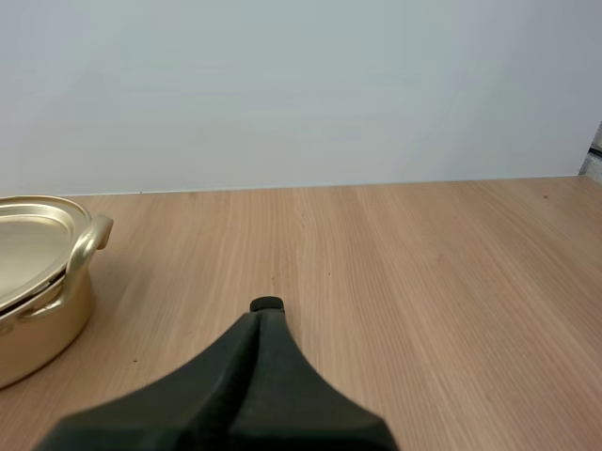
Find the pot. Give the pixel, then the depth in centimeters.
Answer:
(39, 282), 22.4 centimeters

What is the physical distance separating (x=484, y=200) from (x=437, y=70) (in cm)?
16.7

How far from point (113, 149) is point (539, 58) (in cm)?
52.1

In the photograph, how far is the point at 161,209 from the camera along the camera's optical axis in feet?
1.456

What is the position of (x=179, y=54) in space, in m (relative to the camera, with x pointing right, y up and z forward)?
(-0.135, 0.191, 0.393)

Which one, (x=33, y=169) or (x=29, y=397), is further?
(x=33, y=169)

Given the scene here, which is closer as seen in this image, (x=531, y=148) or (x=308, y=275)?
(x=308, y=275)

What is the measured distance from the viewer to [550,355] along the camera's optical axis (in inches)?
10.31

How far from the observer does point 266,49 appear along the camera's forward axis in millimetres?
397

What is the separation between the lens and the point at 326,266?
1.145 feet

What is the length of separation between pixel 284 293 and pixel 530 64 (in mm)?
393

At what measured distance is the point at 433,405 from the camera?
23.2cm

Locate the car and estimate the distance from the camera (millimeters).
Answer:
[266,303], 287 millimeters

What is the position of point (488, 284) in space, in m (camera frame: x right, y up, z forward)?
(0.167, -0.050, 0.326)

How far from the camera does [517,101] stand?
17.57 inches

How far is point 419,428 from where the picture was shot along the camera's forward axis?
21.9cm

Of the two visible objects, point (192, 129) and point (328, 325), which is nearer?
point (328, 325)

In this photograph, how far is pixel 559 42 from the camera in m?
0.413

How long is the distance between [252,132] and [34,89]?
0.245 meters
